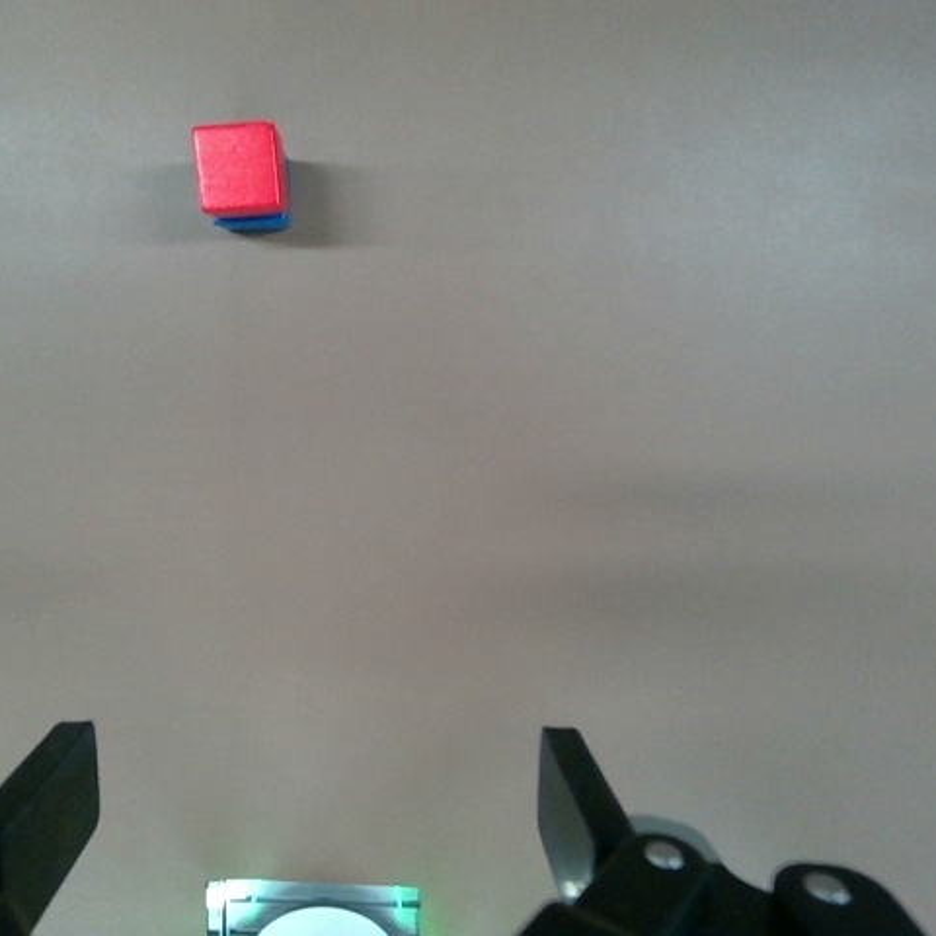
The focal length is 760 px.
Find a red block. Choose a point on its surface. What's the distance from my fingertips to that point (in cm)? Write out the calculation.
Where the fingertips would meet: at (326, 746), depth ~ 16.4 cm
Red block: at (242, 166), depth ~ 45.2 cm
Ahead = object depth - fingertip depth = 45.2 - 16.4 = 28.8 cm
Right of the fingertips ~ -6.9 cm
Down from the fingertips ~ -24.3 cm
Straight-line distance = sqrt(ahead**2 + right**2 + down**2) = sqrt(28.8**2 + (-6.9)**2 + (-24.3)**2) = 38.3 cm
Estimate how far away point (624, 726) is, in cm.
65.1
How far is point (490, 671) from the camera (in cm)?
63.8
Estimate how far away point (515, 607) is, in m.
0.625
